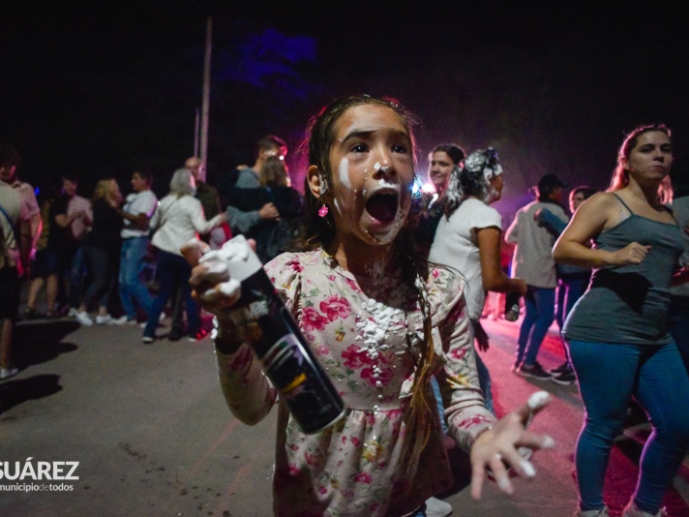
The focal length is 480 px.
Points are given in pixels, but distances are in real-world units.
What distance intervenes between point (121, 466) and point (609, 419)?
3.06 metres

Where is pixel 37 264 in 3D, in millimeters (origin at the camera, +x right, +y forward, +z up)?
(-4891, 7523, -100)

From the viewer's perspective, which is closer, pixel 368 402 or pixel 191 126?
pixel 368 402

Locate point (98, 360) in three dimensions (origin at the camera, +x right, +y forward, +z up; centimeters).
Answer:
(-283, 544, -117)

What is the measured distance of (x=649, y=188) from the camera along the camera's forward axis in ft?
9.03

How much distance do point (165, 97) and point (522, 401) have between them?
1671 centimetres

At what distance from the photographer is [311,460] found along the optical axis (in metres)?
1.42

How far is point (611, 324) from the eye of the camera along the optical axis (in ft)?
8.48

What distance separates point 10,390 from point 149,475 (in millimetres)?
2264

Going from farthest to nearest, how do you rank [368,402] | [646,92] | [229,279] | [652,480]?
1. [646,92]
2. [652,480]
3. [368,402]
4. [229,279]

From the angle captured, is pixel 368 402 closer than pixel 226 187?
Yes

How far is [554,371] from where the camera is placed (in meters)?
5.48

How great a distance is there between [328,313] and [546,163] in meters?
13.7

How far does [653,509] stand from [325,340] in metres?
2.36

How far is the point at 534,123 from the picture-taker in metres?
13.9

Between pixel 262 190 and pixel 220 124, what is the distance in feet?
46.7

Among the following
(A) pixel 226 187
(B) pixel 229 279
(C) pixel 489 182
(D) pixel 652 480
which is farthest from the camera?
(A) pixel 226 187

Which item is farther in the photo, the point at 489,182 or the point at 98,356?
the point at 98,356

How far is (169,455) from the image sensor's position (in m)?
3.47

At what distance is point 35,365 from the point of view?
17.0 ft

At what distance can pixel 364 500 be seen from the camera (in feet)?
4.67

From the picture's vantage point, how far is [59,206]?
7394mm

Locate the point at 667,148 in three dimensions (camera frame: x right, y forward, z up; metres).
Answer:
(1.76, 2.71, 0.60)
